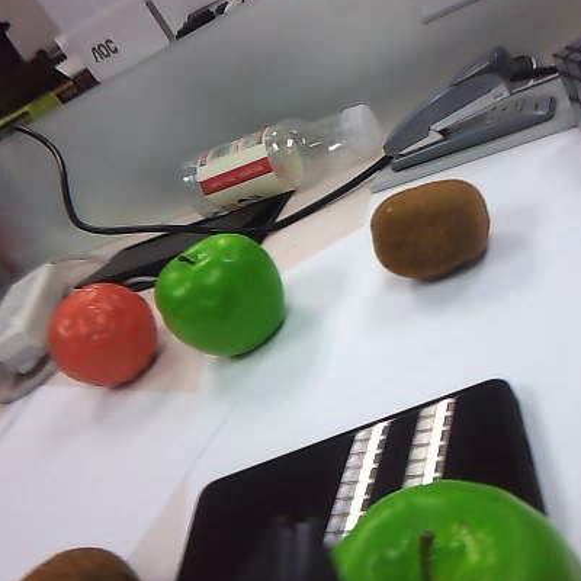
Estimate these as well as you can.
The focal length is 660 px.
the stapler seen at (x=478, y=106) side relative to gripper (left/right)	right
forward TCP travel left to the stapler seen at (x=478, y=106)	16.8 in
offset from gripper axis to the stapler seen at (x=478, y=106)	right: 3.6 in, then down: 2.8 in
